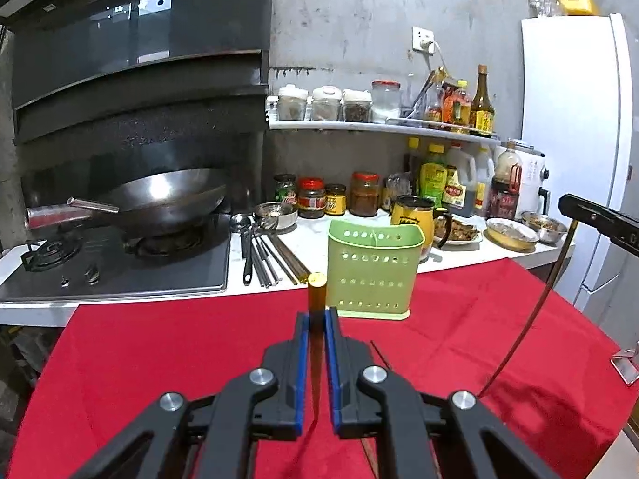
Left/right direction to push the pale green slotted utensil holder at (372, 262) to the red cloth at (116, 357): left.
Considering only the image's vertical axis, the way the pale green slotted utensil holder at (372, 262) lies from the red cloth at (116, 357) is up.
